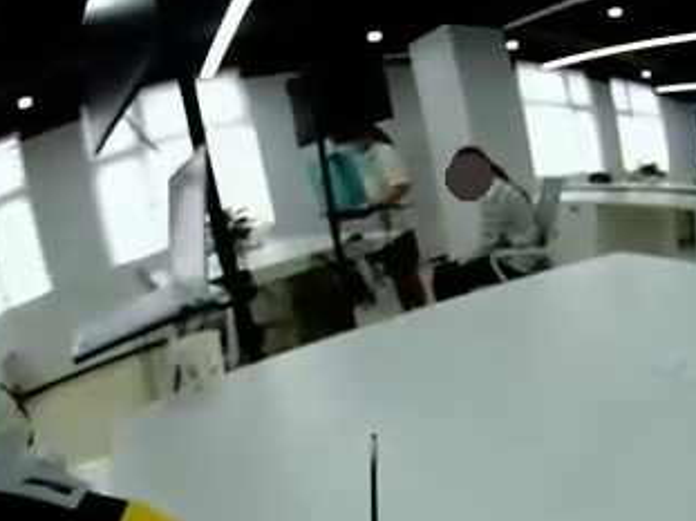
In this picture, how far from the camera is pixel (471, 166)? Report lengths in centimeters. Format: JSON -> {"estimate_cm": 225.9}
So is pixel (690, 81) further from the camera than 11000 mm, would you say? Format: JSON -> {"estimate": false}
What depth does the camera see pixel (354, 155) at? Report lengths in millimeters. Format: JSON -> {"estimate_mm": 1940}
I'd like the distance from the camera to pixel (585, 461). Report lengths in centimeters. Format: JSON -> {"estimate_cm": 31.1}
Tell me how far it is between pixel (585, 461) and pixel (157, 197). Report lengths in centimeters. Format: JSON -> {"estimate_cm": 404.0}
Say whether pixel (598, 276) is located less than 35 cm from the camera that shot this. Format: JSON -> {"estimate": false}
